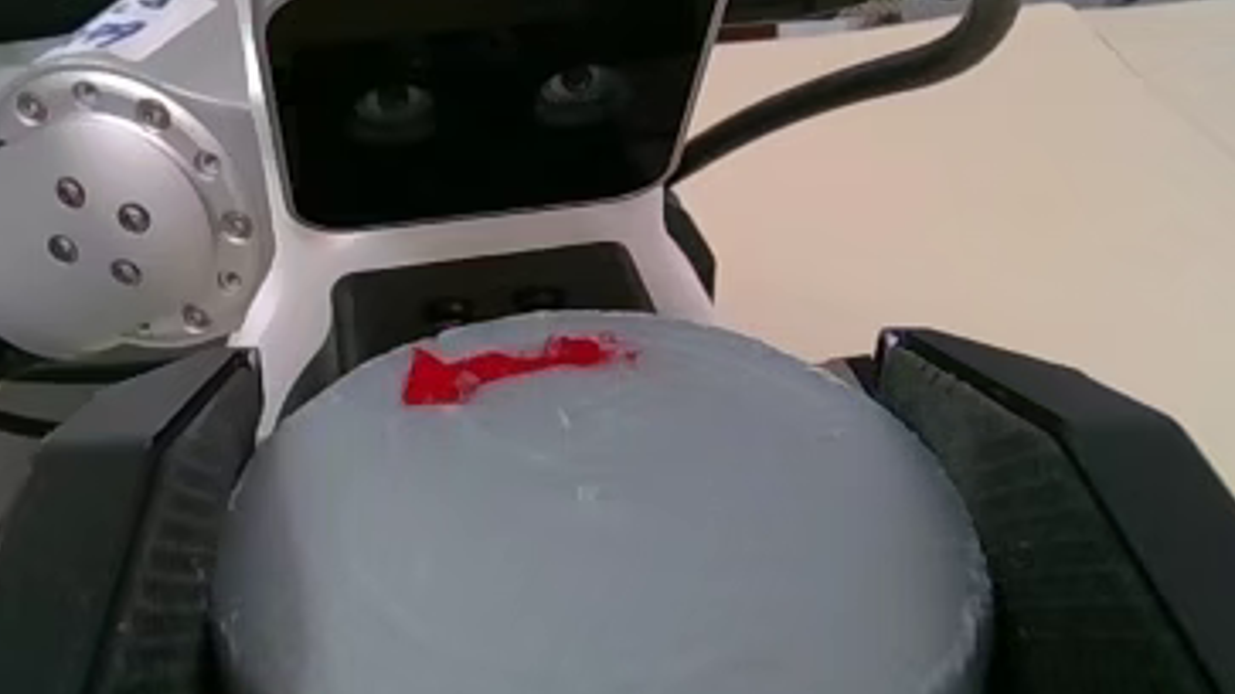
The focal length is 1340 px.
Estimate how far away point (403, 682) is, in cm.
7.1
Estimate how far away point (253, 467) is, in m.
0.090
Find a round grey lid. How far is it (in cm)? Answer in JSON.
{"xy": [607, 600], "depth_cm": 7.4}
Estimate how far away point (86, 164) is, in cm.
22.4
